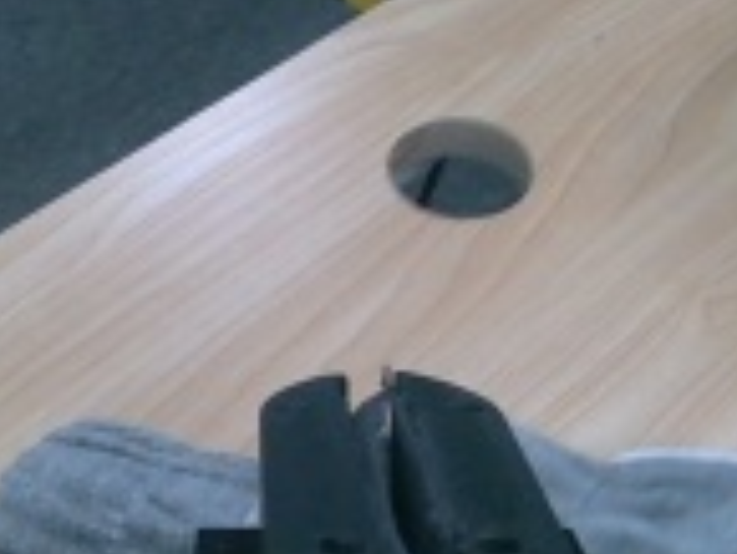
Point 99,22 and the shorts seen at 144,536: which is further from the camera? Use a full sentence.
Checking point 99,22 against the shorts seen at 144,536, the farther from the camera turns out to be point 99,22.
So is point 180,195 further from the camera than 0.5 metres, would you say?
No.
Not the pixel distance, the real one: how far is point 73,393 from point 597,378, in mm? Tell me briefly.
Straight-line distance, point 73,393 to point 597,378: 156 millimetres.
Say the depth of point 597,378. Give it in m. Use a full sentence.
In this image, the depth of point 597,378 is roughly 0.334 metres.
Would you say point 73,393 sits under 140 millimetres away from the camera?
No.
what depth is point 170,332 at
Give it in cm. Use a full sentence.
Looking through the camera, point 170,332 is about 33.9 centimetres away.
